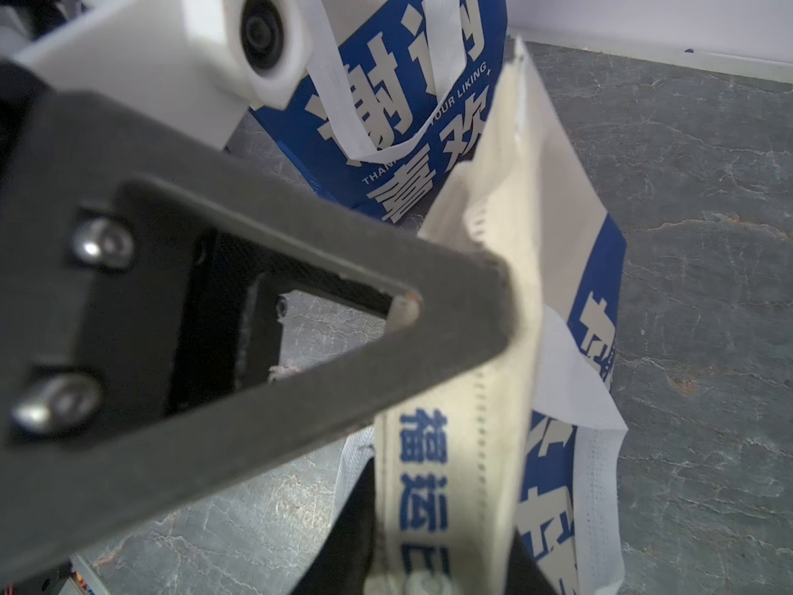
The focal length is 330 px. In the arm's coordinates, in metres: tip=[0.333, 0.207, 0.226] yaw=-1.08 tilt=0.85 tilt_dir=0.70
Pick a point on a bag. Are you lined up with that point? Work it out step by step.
Bag: pixel (413, 48)
Going straight down, the gripper lands at: (476, 443)
Gap right in the image: about -0.019 m
Gap up in the image: about 0.236 m
Image right, in the arm's axes = (cos(yaw), sin(yaw)) = (cos(-1.08), sin(-1.08)) = (0.471, -0.882)
Image up, in the arm's axes = (-sin(yaw), cos(yaw)) = (0.882, 0.471)
Move = gap right * image right + gap up * image up = -0.019 * (0.471, -0.882) + 0.236 * (0.882, 0.471) = (0.199, 0.128) m
New position = tip + move = (0.333, 0.207) + (0.199, 0.128) = (0.532, 0.335) m
Distance to move = sqrt(0.199^2 + 0.128^2) = 0.237 m
Lined up (within 0.02 m)? 0.237 >= 0.02, so no
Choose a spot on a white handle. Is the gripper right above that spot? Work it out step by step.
White handle: pixel (340, 106)
Going straight down, the gripper lands at: (476, 443)
Gap right in the image: about -0.064 m
Gap up in the image: about 0.188 m
Image right, in the arm's axes = (cos(yaw), sin(yaw)) = (cos(-1.08), sin(-1.08)) = (0.471, -0.882)
Image up, in the arm's axes = (-sin(yaw), cos(yaw)) = (0.882, 0.471)
Move = gap right * image right + gap up * image up = -0.064 * (0.471, -0.882) + 0.188 * (0.882, 0.471) = (0.136, 0.145) m
New position = tip + move = (0.333, 0.207) + (0.136, 0.145) = (0.469, 0.352) m
Distance to move = sqrt(0.136^2 + 0.145^2) = 0.199 m
Lined up (within 0.02 m)? 0.199 >= 0.02, so no
